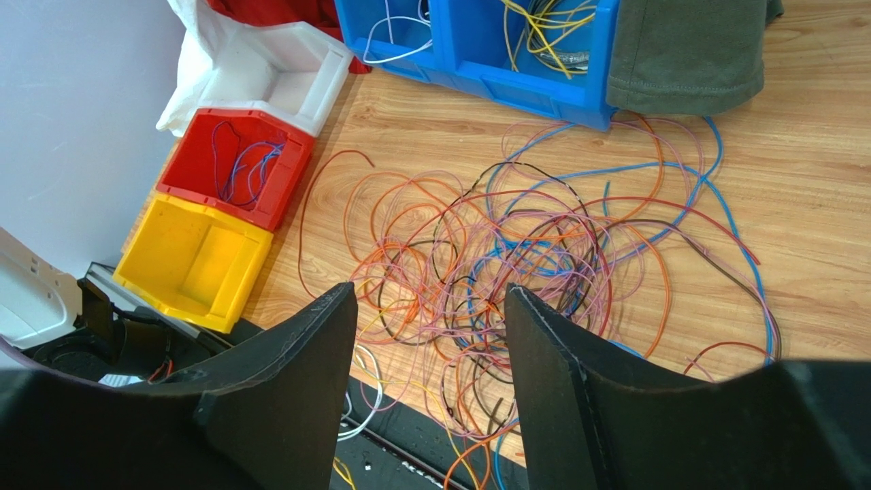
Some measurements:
Say someone nudges the white bin located at (280, 72) straight away from the middle of the picture. Would it slide right or left?
left
Of left or right, which half of the picture contains the white bin located at (280, 72)?
left
